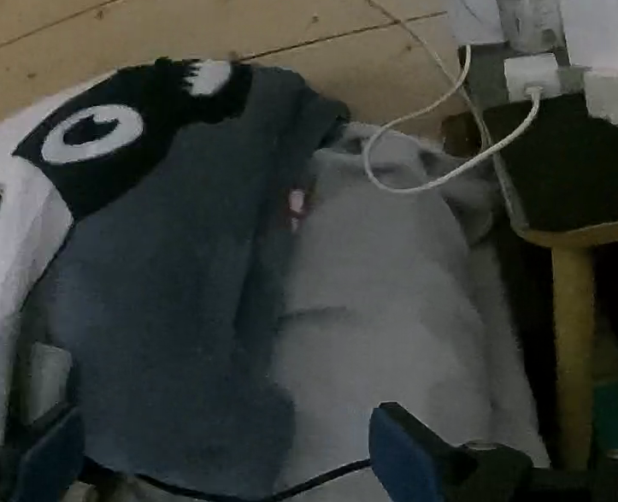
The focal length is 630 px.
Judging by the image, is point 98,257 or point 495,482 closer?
point 495,482

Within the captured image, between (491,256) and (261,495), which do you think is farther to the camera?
(491,256)

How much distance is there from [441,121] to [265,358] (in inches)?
15.28

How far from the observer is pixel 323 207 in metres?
0.475

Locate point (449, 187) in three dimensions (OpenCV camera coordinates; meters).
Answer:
(0.110, -0.049, 0.491)

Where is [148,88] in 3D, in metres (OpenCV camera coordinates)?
(-0.110, -0.114, 0.426)

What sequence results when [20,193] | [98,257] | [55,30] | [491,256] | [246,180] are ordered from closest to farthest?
1. [98,257]
2. [20,193]
3. [246,180]
4. [491,256]
5. [55,30]

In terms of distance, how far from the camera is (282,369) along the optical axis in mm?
347

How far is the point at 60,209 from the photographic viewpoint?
1.117ft

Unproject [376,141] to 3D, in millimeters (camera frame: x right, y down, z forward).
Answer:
(58, -92, 536)

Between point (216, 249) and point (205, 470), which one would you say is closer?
point (205, 470)

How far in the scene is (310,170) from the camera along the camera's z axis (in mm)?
517

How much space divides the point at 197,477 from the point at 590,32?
0.402m

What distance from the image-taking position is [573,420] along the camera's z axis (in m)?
0.404

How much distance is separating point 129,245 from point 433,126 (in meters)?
0.415

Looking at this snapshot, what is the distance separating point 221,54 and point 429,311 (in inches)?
15.26

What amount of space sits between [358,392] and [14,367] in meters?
0.168

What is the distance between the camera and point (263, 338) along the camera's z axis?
36.0 centimetres

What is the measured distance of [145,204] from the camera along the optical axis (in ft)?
1.121

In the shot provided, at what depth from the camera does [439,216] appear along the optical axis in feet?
1.485

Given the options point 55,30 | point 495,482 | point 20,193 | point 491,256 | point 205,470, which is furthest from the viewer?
point 55,30

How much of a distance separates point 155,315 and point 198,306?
2.5 centimetres

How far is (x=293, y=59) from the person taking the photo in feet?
2.053
